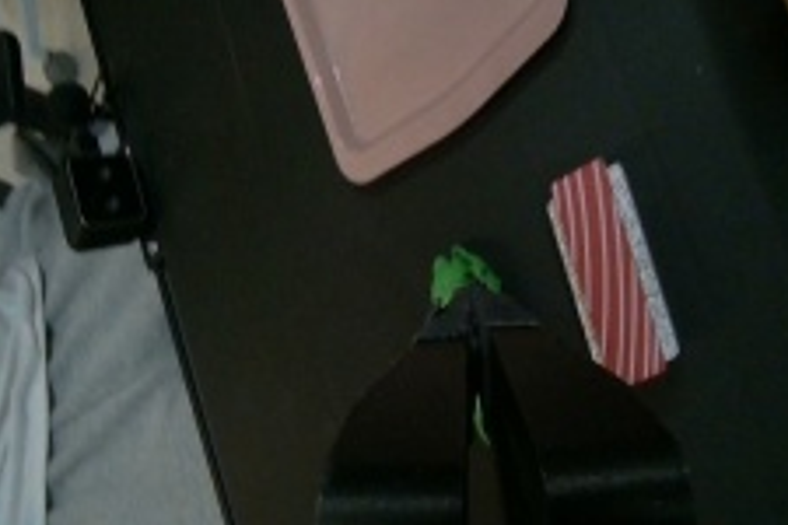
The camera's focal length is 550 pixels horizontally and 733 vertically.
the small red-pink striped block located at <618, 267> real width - 3.6 cm
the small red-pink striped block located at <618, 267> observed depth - 24.4 cm
